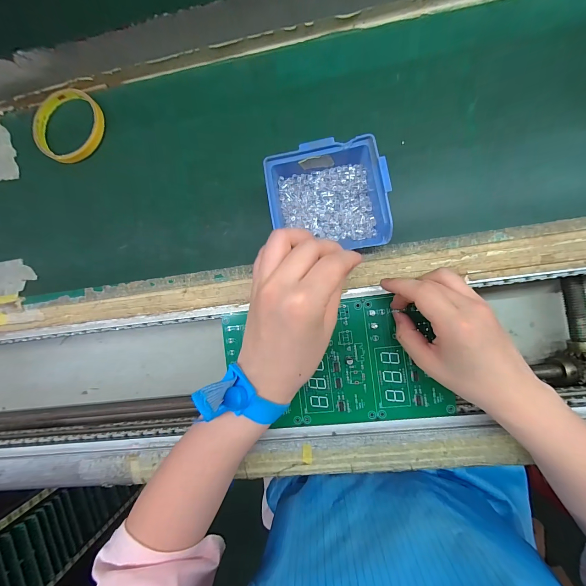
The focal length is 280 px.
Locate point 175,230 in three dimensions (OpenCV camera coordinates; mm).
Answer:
(-130, -69, 315)

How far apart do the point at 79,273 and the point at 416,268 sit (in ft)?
1.20

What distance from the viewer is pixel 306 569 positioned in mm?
210

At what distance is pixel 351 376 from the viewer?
29.5 cm

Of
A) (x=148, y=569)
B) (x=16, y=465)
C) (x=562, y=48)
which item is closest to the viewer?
(x=148, y=569)

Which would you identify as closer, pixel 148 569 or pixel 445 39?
pixel 148 569

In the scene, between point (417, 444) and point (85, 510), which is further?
point (85, 510)

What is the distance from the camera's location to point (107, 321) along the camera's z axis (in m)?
0.33

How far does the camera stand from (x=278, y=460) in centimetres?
29.4

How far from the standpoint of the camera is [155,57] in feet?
1.00

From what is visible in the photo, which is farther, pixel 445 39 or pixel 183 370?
pixel 183 370

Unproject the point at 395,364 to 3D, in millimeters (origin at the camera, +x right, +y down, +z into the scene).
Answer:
(105, 73, 292)

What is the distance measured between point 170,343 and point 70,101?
332 mm

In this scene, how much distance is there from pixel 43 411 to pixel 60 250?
292mm

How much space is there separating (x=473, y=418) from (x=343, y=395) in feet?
0.41

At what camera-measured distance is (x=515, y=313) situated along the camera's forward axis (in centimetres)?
37.9

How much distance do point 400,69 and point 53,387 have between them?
2.229ft

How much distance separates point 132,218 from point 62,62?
171mm

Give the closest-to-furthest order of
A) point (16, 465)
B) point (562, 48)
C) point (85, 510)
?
point (562, 48)
point (16, 465)
point (85, 510)

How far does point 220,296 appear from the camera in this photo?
0.30 metres

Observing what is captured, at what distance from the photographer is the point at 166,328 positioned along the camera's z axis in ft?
1.43

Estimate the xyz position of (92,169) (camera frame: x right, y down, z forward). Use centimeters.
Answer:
(-23.7, -14.7, 33.8)

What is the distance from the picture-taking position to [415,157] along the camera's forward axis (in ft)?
0.94
